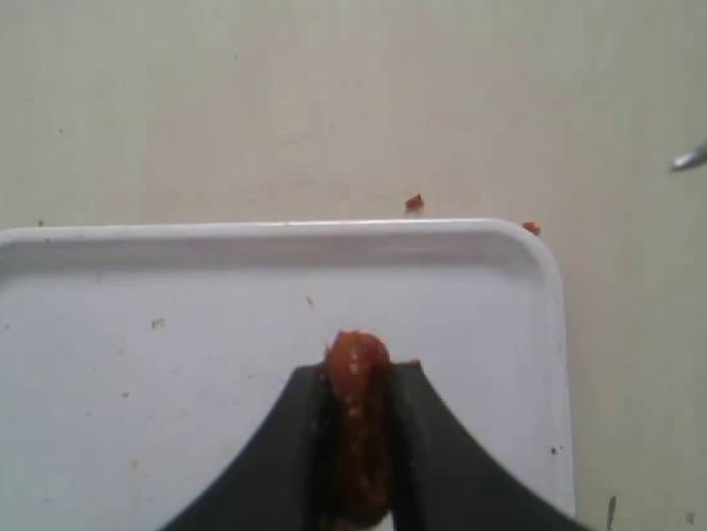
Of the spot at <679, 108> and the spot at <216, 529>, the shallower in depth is the spot at <216, 529>.
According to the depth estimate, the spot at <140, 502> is 26.9 cm from the camera.
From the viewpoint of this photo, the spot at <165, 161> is 28.3 cm away.
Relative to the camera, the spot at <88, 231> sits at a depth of 27.1 cm.
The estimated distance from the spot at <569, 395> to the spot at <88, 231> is 21.7 cm.
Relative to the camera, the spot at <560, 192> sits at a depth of 27.7 cm.
